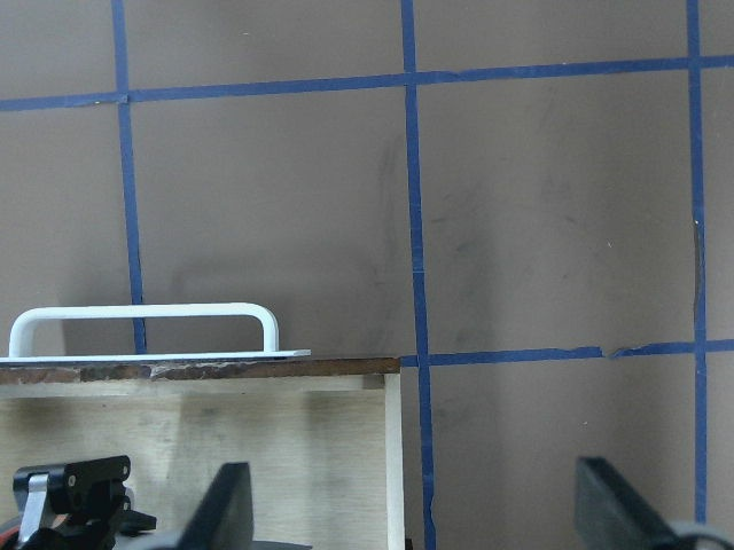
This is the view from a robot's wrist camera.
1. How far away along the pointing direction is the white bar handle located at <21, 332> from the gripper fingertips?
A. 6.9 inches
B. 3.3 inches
A
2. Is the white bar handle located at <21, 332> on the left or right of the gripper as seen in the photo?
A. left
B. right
A
